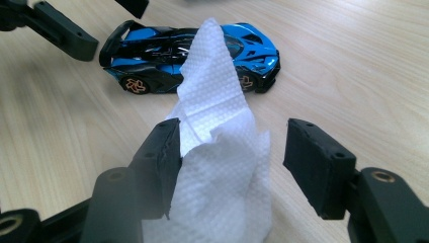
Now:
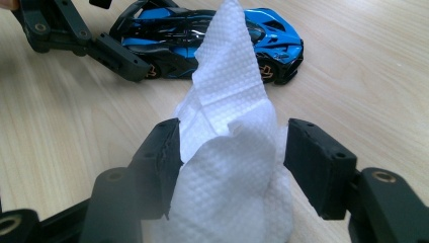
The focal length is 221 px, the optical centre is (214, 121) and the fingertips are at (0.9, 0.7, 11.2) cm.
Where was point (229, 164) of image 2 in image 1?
[212, 167]
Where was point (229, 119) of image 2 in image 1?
[211, 127]
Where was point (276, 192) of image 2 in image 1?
[257, 193]
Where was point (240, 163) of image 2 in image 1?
[222, 167]
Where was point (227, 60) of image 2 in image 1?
[208, 74]
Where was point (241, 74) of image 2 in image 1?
[222, 86]
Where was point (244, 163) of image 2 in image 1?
[226, 167]
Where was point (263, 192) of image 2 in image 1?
[244, 193]
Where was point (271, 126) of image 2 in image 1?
[250, 131]
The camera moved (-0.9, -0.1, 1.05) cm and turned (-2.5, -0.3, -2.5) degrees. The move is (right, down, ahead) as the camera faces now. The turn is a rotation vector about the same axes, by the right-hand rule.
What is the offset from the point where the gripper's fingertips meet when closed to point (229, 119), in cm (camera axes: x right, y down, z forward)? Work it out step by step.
Match in image 1: (211, 127)
Lens distortion: small
With the camera's turn undone = (211, 127) rotated by (2.5, 0.3, 2.5) degrees = (212, 117)
Disparity in x = 212 - 229 = -17 px
Pixels from centre = 212 - 214 = -2 px
Depth = (focal length * move right - pixels from centre * move ahead) / disparity = (221 * (-0.9) - (-2) * 1.05) / (-17) = (-198.9 - (-2.1)) / (-17) = -196.8 / (-17) = 11.6 cm
Right of the camera = (x - centre x) * depth / focal length = (229 - 214) * 11.6 / 221 = 0.8 cm
Down from the camera = (y - centre y) * depth / focal length = (119 - 121) * 11.6 / 221 = -0.1 cm
From the fingertips = (right, down, depth) - fingertips = (0.8, -0.1, 11.6) - (0.9, 0.7, 11.2) = (-0.1, -0.8, 0.4) cm
If I closed now, would that point be between the fingertips? maybe
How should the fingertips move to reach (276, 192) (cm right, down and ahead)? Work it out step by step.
Match in image 1: (257, 193)
Lens distortion: small
With the camera's turn undone = (257, 193) rotated by (2.5, 0.3, 2.5) degrees = (255, 184)
Disparity in x = 255 - 276 = -21 px
Pixels from centre = 255 - 214 = 41 px
Depth = (focal length * move right - pixels from centre * move ahead) / disparity = (221 * (-0.9) - 41 * 1.05) / (-21) = (-198.9 - 43.05) / (-21) = -241.95 / (-21) = 11.5 cm
Right of the camera = (x - centre x) * depth / focal length = (276 - 214) * 11.5 / 221 = 3.2 cm
Down from the camera = (y - centre y) * depth / focal length = (192 - 121) * 11.5 / 221 = 3.7 cm
From the fingertips = (right, down, depth) - fingertips = (3.2, 3.7, 11.5) - (0.9, 0.7, 11.2) = (2.3, 3.0, 0.3) cm
If I closed now, would that point be between the fingertips? no
